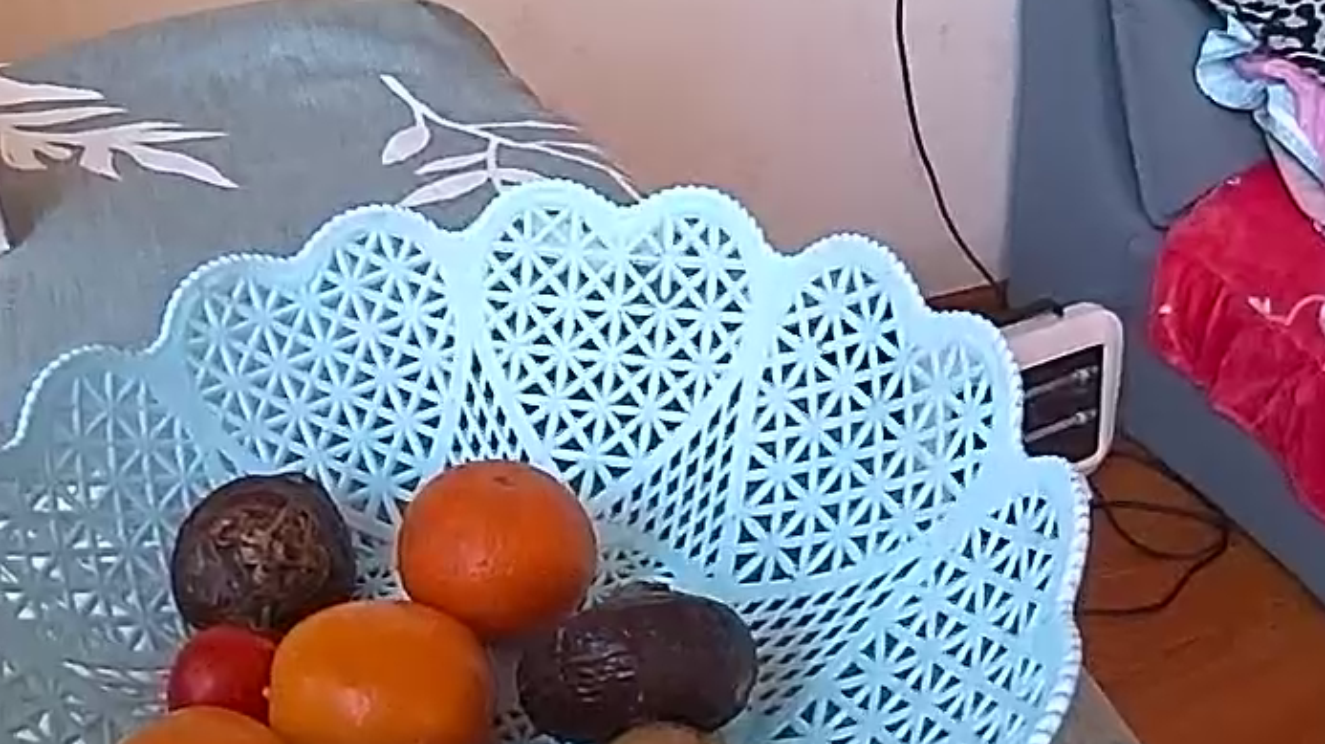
Vertically in the image, from the dark round fruit at pixel (262, 551) to the light blue lattice basket at pixel (773, 431): up or down?
Answer:
up
Imagine someone sliding the dark round fruit at pixel (262, 551) over to the light blue lattice basket at pixel (773, 431). Right or left, in the image?
Answer:
right
Relative position in the image: is the dark round fruit at pixel (262, 551) right or left of the avocado at pixel (624, 662)?
Answer:
left
